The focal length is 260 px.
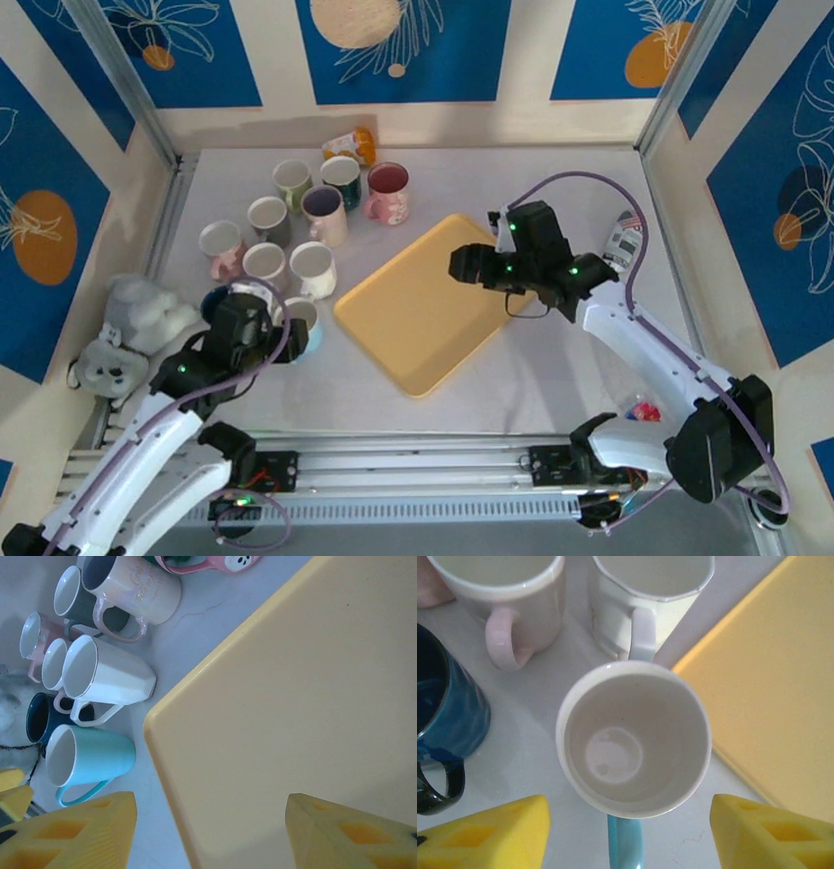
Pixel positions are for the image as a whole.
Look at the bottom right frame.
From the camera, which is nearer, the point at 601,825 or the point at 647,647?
the point at 647,647

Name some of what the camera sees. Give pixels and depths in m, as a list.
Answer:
- dark mug [449,713]: 0.143 m

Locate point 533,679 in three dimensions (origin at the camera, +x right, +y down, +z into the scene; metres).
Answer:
(-0.086, -0.030, 0.237)

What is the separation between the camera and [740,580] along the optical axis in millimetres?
315

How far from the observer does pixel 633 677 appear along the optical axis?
0.149 metres

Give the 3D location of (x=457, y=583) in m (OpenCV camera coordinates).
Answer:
(-0.093, -0.072, 0.141)

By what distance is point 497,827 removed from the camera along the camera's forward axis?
6.9 cm

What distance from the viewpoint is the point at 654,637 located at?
152 millimetres

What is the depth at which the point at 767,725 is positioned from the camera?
261 millimetres

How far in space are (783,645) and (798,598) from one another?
3.11 inches

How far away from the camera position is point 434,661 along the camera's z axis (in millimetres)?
183

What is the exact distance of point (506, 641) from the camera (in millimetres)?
151

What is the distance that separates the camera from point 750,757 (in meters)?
0.247

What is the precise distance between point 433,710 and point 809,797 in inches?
13.84

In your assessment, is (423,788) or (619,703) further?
(619,703)

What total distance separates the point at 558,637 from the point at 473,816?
0.683 ft

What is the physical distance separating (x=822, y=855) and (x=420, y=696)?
0.888 ft
